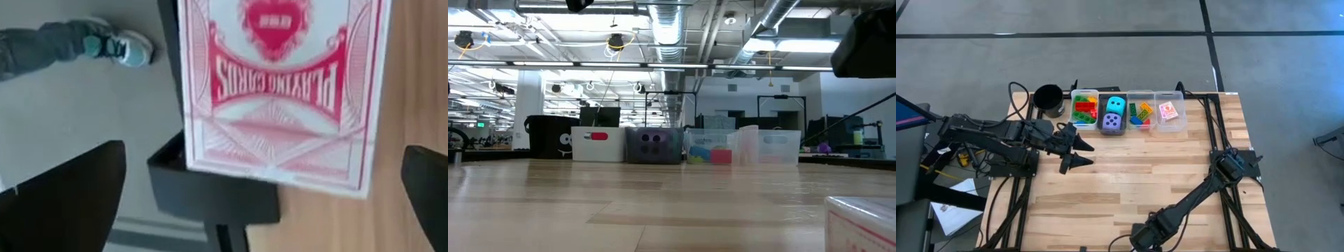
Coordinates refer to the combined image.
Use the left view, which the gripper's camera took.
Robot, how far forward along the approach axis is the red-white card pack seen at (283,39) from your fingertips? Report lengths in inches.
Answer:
0.7 inches
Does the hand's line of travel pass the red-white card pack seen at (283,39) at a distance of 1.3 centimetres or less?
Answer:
no
